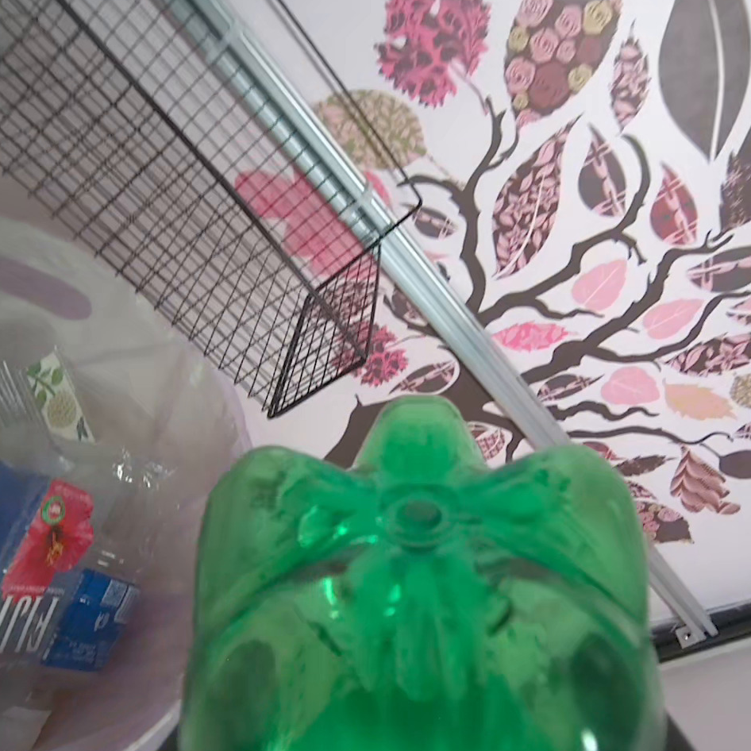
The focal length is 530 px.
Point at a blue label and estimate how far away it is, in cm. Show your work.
Pixel: (98, 611)
Endpoints: (63, 613), (118, 638)
Size in the image = √((118 − 63)² + (638 − 613)²) = 60 px
Real size ≈ 3.3 cm
Distance = focal length × real size ÷ size in the image = 530 × 3.3 ÷ 60 = 29.1 cm
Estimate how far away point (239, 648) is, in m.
0.063
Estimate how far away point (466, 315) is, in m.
0.498
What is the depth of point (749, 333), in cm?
54.5
